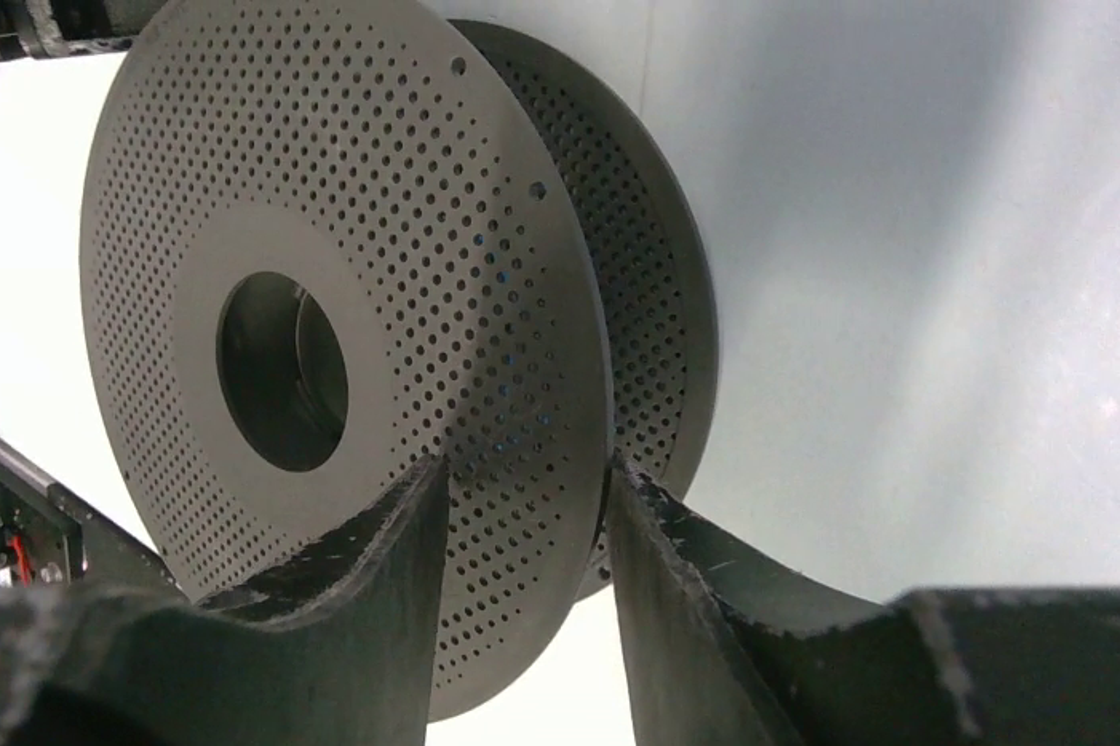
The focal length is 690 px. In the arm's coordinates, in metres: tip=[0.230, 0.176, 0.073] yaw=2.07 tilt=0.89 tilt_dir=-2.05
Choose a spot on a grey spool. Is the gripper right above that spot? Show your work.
Grey spool: pixel (638, 222)
Spot straight below the gripper: (525, 465)
Offset right in the picture: about 0.001 m
Offset up in the picture: about 0.053 m
Picture right, in the arm's axes = (cos(yaw), sin(yaw)) = (cos(2.07), sin(2.07)) = (-0.479, 0.878)
Picture up, in the arm's axes = (-sin(yaw), cos(yaw)) = (-0.878, -0.479)
Move = offset right * picture right + offset up * picture up = 0.001 * (-0.479, 0.878) + 0.053 * (-0.878, -0.479) = (-0.047, -0.025) m
Target = tip + move = (0.230, 0.176) + (-0.047, -0.025) = (0.183, 0.151) m
Length of the move = sqrt((-0.047)^2 + (-0.025)^2) = 0.053 m
Lined up (within 0.02 m)? 0.053 >= 0.02, so no
